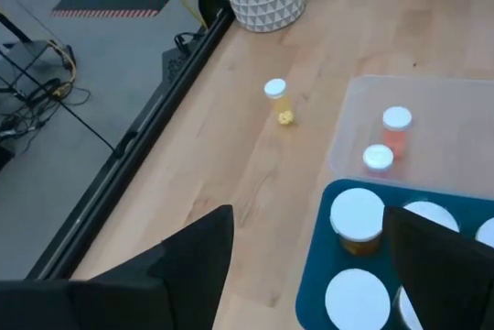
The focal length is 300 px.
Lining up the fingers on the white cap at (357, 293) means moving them 42 millimetres to the right and 100 millimetres down.
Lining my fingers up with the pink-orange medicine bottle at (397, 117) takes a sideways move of 100 millimetres to the right.
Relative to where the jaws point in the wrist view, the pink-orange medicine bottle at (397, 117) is 3 millimetres up.
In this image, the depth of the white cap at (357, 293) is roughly 209 millimetres.
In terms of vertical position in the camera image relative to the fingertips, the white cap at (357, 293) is further down.
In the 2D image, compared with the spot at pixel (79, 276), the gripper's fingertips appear higher.
